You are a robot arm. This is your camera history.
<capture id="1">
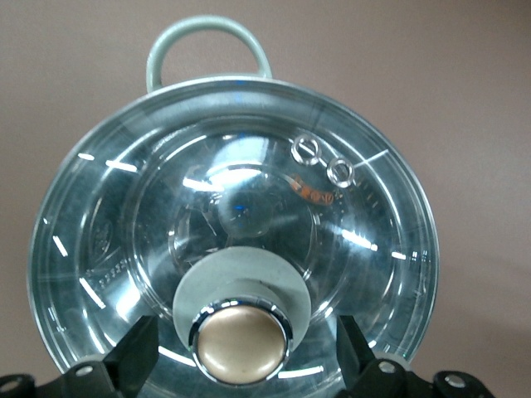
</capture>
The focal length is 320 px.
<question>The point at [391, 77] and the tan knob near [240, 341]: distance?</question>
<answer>Around 0.269 meters.</answer>
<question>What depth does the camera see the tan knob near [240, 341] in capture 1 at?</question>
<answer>It's 0.133 meters away.</answer>
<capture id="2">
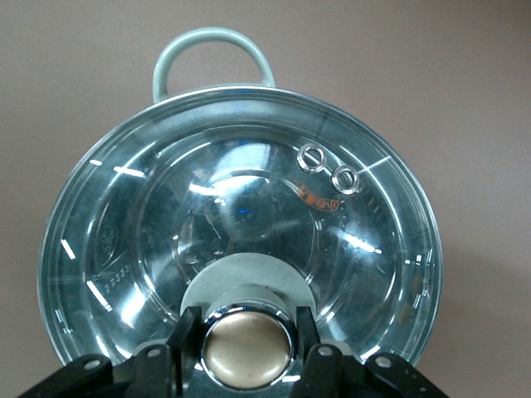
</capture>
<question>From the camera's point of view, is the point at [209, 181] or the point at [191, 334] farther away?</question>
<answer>The more distant is the point at [209, 181].</answer>
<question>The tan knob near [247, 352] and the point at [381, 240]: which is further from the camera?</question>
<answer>It would be the point at [381, 240].</answer>
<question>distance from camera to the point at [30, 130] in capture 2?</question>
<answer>0.287 meters, roughly.</answer>
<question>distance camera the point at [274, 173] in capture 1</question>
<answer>About 0.186 meters from the camera.</answer>
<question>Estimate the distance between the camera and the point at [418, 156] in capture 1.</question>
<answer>Estimated at 0.314 meters.</answer>
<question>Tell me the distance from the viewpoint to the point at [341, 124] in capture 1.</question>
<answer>0.172 meters from the camera.</answer>
